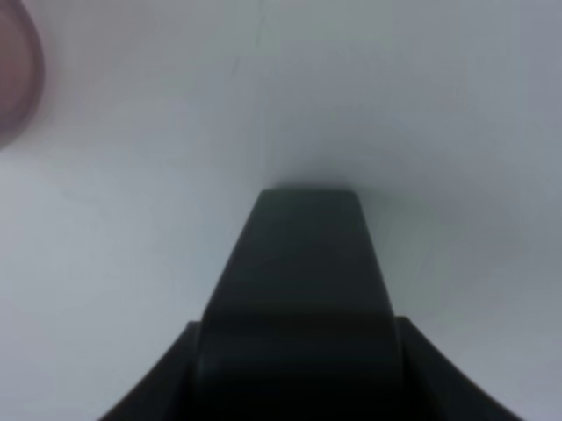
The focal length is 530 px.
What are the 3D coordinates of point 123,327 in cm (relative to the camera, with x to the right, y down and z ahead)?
(-6.1, 4.5, 20.7)

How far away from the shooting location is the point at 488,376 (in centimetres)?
10.7

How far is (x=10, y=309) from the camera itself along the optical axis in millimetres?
208

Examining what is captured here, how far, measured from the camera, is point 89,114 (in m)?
0.186

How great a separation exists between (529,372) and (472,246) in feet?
0.349

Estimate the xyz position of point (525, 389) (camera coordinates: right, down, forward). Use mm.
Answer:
(43, 31, 95)

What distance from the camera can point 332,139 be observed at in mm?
186

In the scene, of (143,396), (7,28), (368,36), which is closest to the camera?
(143,396)

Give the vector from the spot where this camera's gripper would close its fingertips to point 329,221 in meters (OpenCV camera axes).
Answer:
(0.011, -0.027, 0.037)

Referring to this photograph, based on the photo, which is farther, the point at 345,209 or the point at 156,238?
the point at 156,238

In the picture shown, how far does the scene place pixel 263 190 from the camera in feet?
0.623

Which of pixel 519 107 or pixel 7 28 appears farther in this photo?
pixel 519 107

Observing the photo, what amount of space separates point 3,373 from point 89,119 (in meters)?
0.110

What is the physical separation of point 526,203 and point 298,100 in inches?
3.47

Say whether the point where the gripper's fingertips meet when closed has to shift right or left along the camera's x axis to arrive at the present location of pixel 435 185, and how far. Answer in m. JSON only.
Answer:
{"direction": "right", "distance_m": 0.052}

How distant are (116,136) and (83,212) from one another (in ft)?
0.103

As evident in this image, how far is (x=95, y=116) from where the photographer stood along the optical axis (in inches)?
7.32

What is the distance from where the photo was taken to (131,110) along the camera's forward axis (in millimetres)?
185

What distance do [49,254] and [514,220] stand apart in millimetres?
170

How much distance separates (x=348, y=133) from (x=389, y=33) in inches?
1.37

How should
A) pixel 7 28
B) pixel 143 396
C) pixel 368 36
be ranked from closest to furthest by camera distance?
pixel 143 396 < pixel 7 28 < pixel 368 36

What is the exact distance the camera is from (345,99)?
0.182m

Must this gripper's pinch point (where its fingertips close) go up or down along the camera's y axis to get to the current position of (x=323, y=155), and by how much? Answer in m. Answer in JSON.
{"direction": "up", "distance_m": 0.050}

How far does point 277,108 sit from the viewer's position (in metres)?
0.184

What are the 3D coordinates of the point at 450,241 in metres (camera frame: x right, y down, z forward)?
(0.061, 0.011, 0.195)

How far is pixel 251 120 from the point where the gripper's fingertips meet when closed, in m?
0.090

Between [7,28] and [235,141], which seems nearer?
[7,28]
